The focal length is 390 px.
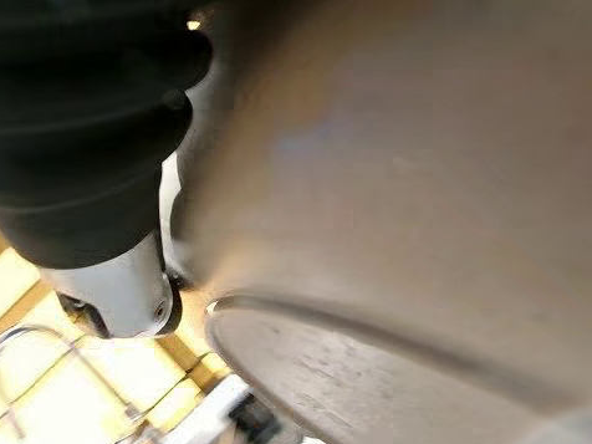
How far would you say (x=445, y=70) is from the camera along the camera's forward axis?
69mm

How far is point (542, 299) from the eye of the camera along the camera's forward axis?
80mm

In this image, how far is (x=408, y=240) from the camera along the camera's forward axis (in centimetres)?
9.0

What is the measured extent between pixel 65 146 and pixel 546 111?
0.319 feet

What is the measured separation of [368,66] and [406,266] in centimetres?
4.5

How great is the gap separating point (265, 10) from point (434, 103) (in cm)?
3.9

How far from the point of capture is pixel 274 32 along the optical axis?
0.083 meters

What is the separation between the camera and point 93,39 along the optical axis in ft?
0.217

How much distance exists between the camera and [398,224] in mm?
89

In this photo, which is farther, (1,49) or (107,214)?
(107,214)

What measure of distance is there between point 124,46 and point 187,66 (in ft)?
0.044

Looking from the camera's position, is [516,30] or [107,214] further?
[107,214]

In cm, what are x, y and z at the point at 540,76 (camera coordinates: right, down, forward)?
(4.8, -2.9, 8.4)

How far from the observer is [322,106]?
3.32 inches

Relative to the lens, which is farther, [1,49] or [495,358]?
[495,358]

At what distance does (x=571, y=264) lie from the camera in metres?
0.074

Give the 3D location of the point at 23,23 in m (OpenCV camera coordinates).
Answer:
(-0.042, -0.031, 0.057)

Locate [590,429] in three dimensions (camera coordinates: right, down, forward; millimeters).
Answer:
(63, 45, 91)

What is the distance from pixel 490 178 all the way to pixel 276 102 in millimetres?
46

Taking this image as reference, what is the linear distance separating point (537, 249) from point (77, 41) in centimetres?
8.9

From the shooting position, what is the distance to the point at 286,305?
12.1 cm
